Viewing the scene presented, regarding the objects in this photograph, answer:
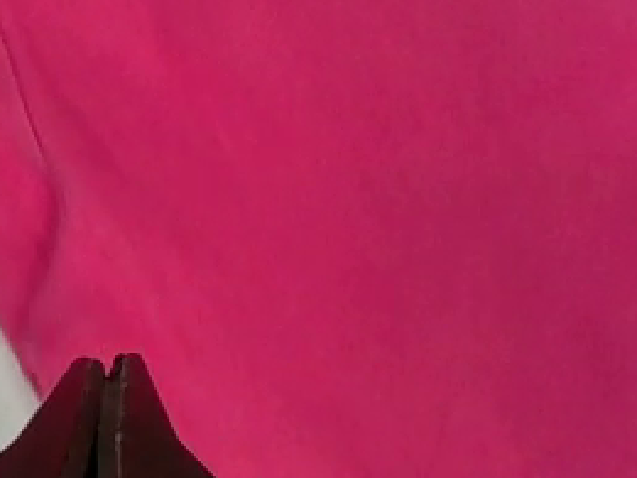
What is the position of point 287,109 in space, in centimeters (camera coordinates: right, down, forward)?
(-1.0, -4.1, 30.7)

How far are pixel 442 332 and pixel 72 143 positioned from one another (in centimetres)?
13.0

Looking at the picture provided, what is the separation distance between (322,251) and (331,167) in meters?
0.026

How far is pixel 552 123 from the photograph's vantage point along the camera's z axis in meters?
0.304

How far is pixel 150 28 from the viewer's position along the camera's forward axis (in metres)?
0.311

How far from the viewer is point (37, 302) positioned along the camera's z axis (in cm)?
30.7

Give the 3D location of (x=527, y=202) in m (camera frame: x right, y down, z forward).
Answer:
(0.060, -0.011, 0.302)

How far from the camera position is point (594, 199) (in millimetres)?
301

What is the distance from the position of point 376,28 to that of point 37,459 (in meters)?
0.234

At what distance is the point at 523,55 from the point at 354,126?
0.054m

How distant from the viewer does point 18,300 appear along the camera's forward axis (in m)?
0.309

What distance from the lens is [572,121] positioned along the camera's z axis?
30.4cm

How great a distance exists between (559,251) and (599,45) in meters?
0.062

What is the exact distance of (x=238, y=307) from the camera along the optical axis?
30.0 centimetres

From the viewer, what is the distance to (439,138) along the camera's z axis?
0.999 ft

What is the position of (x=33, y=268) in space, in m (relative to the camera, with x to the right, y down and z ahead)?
(-0.093, 0.010, 0.308)

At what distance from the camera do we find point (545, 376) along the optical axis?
29.7 cm

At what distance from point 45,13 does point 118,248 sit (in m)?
0.084
